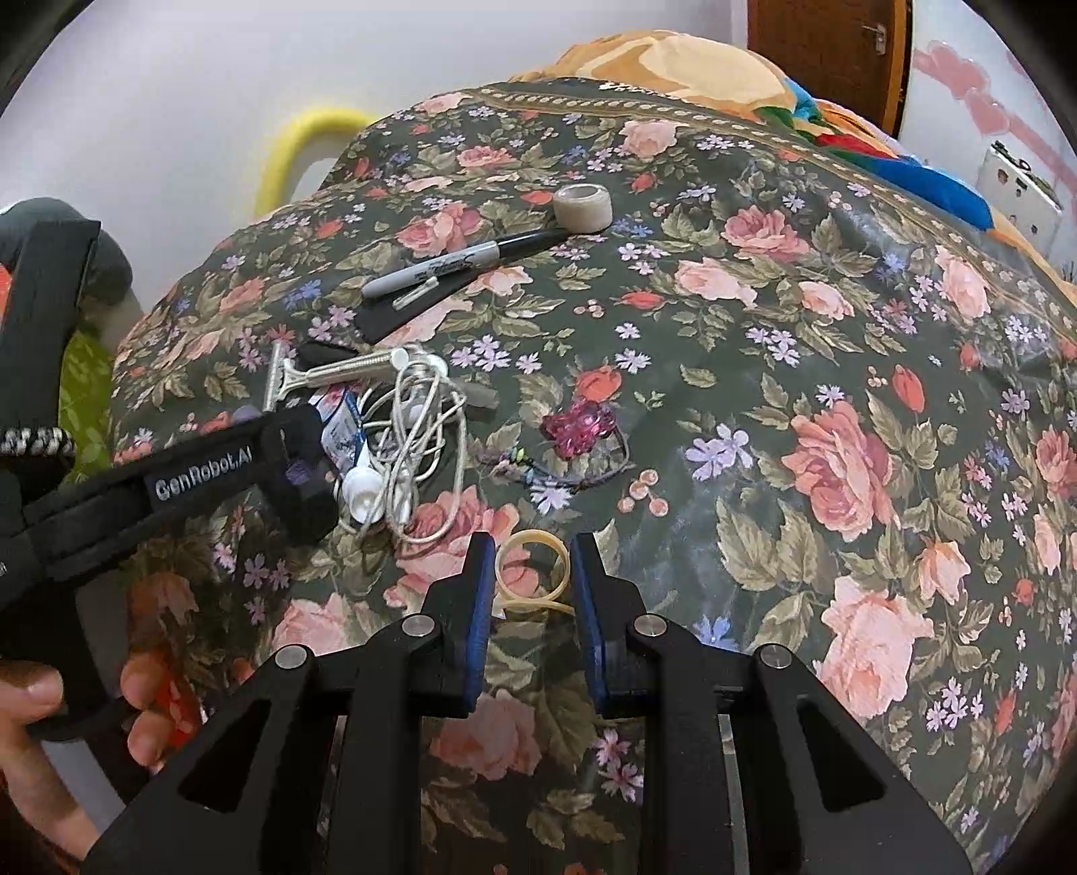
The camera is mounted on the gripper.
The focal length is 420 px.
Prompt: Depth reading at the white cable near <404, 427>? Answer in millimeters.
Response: 165 millimetres, roughly.

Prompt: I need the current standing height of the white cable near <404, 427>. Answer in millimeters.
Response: Its top is 20 millimetres up.

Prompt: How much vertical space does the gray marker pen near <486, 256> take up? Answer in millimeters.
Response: It's 19 millimetres tall.

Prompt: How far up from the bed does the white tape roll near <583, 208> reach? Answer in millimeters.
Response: I'd say 25 millimetres.

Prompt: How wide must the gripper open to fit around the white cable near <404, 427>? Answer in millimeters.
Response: That'd be about 41 millimetres.

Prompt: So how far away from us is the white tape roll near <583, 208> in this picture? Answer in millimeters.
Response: Roughly 228 millimetres.

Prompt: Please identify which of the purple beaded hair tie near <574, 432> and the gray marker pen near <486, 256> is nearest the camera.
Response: The purple beaded hair tie sits closer.

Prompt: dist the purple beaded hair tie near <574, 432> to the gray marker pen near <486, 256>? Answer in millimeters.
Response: Looks like 131 millimetres.

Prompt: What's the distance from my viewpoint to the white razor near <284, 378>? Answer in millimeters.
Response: Approximately 200 millimetres.

